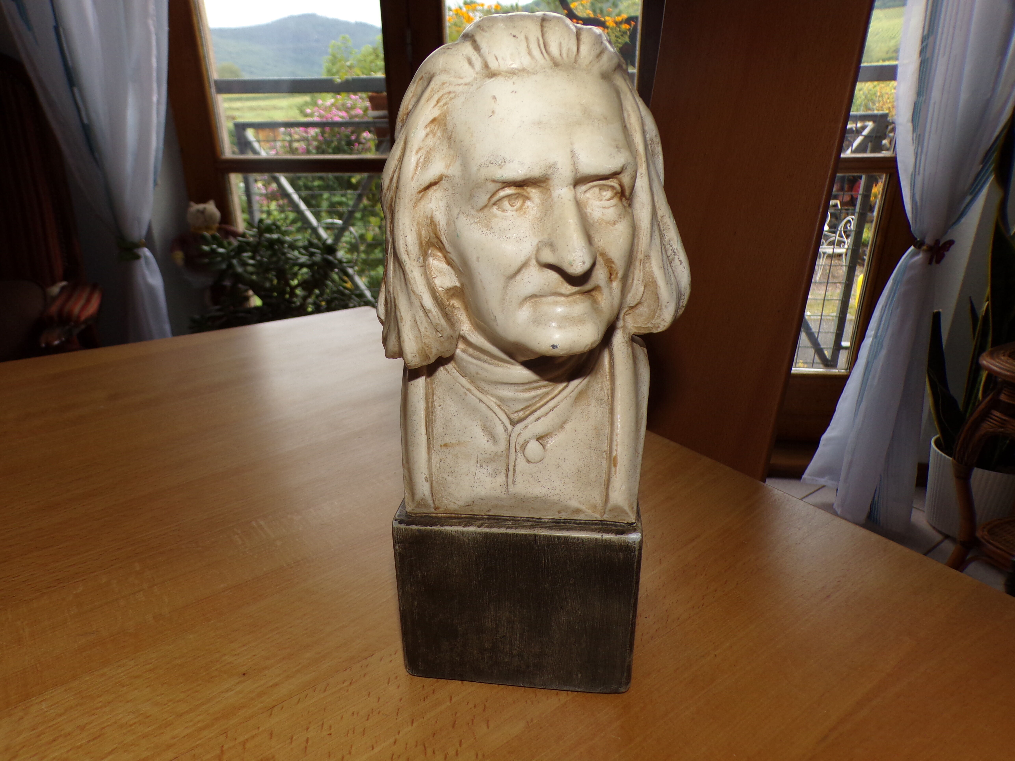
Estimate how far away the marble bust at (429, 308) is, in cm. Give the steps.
Endpoints: (544, 12), (525, 518)
True size ~ 23.9 cm
Size in the image = sqrt((544 - 525)**2 + (518 - 12)**2) = 506 px
Focal length ~ 700 px
Distance from the camera = focal length * true size / size in the image = 700 * 23.9 / 506 = 33.1 cm
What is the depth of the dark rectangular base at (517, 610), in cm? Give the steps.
Endpoints: (397, 599), (638, 599)
True size ~ 13.4 cm
Size in the image = 638 - 397 = 241 px
Distance from the camera = focal length * true size / size in the image = 700 * 13.4 / 241 = 38.9 cm
